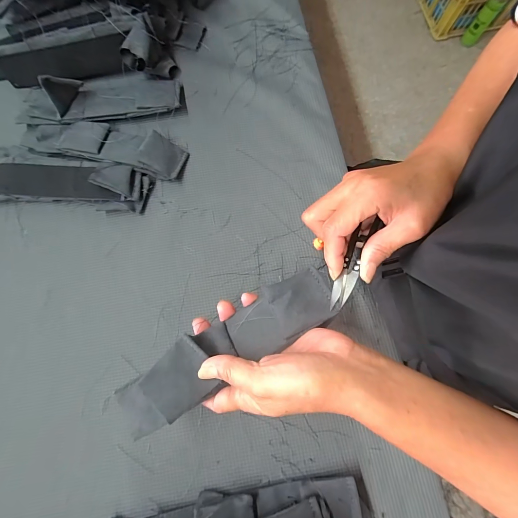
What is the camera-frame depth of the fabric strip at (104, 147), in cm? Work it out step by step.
Edges: (27, 127), (185, 163)
True size across the line of sight ≈ 19.7 cm
Size in pixels = √((185 - 27)² + (163 - 127)²) = 162 px
Focal length ≈ 300 px
Distance from the camera = focal length × true size / size in pixels = 300 × 19.7 / 162 = 36.5 cm
